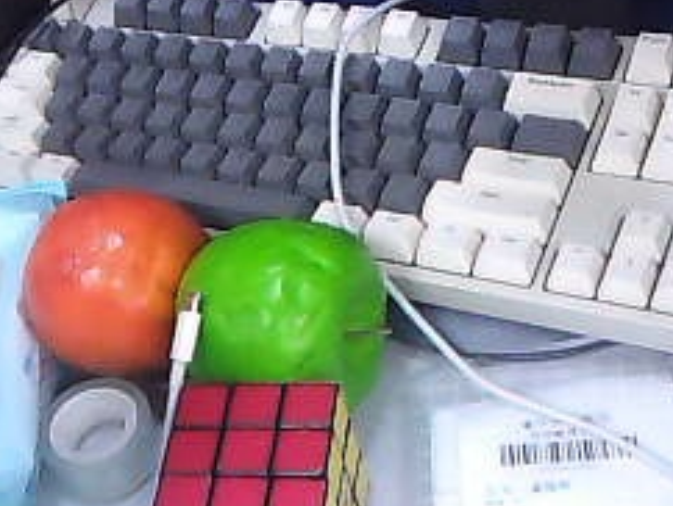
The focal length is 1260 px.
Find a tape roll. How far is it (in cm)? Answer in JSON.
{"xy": [101, 437], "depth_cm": 49.9}
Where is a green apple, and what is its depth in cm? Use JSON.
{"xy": [293, 287], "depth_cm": 44.4}
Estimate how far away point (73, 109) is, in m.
0.60
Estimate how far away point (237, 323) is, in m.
0.45
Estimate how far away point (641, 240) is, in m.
0.47
